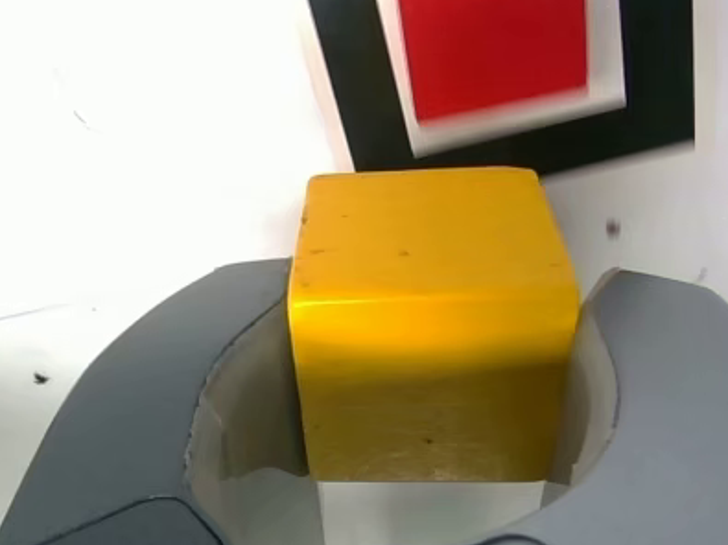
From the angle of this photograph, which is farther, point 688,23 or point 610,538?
point 688,23

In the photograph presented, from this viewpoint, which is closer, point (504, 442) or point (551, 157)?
point (504, 442)

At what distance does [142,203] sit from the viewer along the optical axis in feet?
0.76

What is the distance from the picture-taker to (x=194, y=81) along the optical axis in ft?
0.70

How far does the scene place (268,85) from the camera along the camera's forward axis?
0.697 ft

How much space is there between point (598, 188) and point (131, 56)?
0.472ft

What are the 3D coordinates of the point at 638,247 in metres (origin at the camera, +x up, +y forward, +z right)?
(0.007, 0.236, 0.086)

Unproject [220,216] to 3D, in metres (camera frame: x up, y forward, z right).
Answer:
(0.018, 0.232, -0.047)

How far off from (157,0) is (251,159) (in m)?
0.05

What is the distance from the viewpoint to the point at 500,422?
0.353ft

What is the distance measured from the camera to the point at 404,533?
0.30m

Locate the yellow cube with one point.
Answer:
[434, 321]

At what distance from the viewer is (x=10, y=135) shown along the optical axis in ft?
0.72

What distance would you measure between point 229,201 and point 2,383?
124 millimetres

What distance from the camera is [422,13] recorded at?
20.3cm

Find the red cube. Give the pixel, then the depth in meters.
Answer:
(489,6), 0.202 meters

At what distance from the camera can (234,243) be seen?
0.24 meters

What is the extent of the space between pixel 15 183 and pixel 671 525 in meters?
0.22

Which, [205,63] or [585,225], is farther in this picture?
[585,225]
